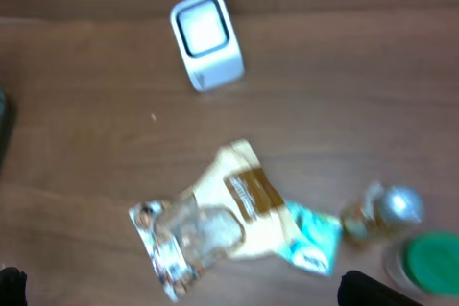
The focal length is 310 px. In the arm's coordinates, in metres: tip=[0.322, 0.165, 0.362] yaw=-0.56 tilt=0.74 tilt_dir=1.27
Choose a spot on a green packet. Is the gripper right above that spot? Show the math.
Green packet: pixel (311, 249)
Where the gripper would land: (251, 267)
Offset right in the picture ≈ 0.081 m
Offset up in the picture ≈ 0.022 m
Picture right, in the arm's axes = (cos(yaw), sin(yaw)) = (cos(-0.56), sin(-0.56)) = (0.847, -0.531)
Picture up, in the arm's axes = (-sin(yaw), cos(yaw)) = (0.531, 0.847)
Move = offset right · picture right + offset up · picture up = 0.081 · (0.847, -0.531) + 0.022 · (0.531, 0.847) = (0.080, -0.024) m
New position = tip + move = (0.322, 0.165) + (0.080, -0.024) = (0.402, 0.141) m
Distance to move = √(0.080² + (-0.024)²) = 0.084 m
Lined up (within 0.02 m)? 0.084 ≥ 0.02, so no
